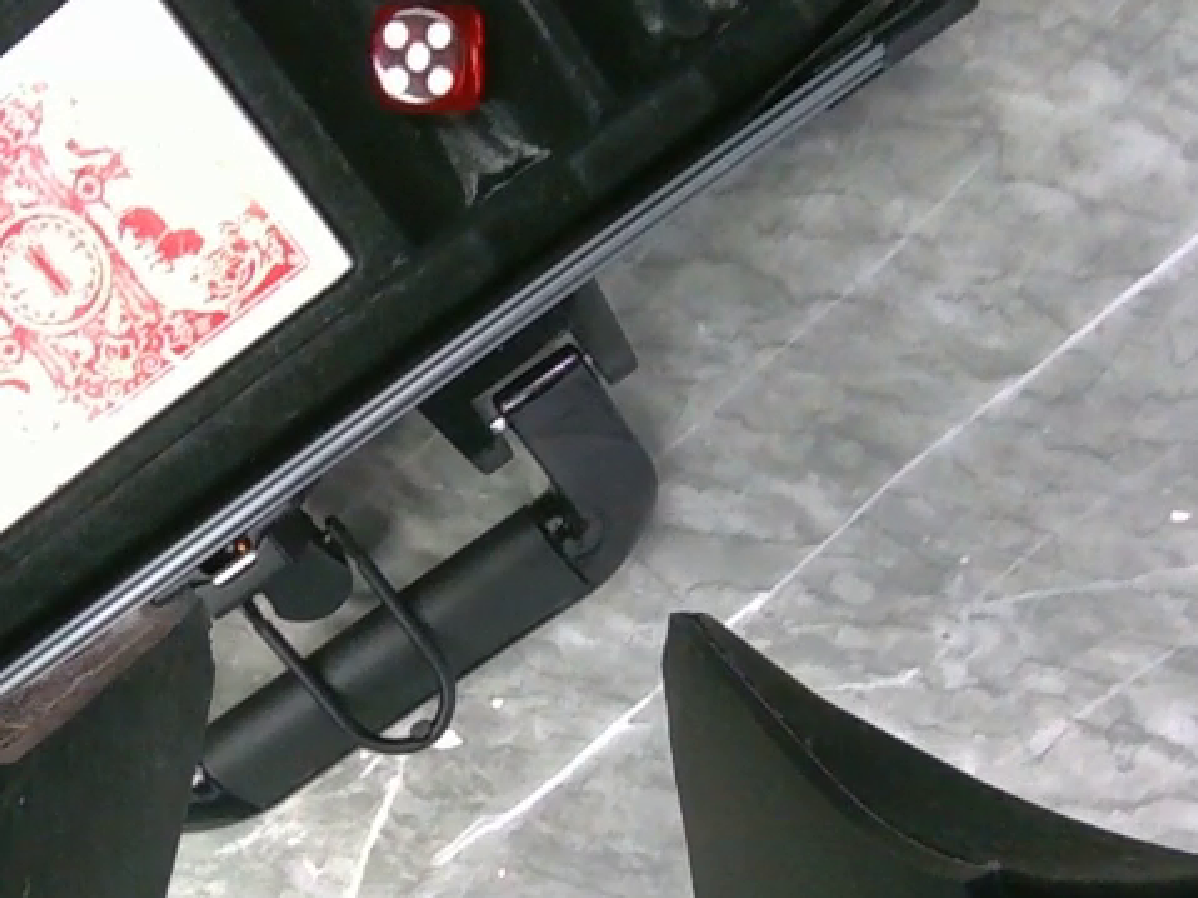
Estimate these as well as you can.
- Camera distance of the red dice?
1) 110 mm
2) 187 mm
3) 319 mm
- 2
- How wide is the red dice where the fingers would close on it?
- 19 mm
